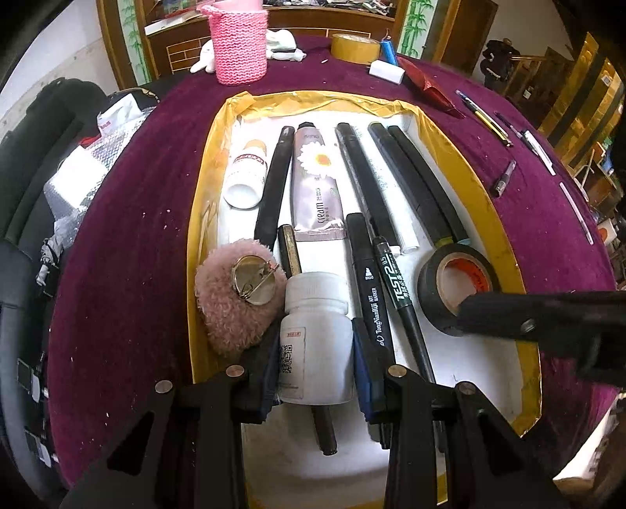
Depth estimate for pixel (462, 204), please.

around 15.9 centimetres

If I'm looking through this camera, how far away is pixel (515, 228)?

around 18.8 centimetres

Pixel (283, 158) and pixel (309, 412): which is further from the camera?

pixel (283, 158)

distance from camera to pixel (347, 175)?

around 17.4 centimetres

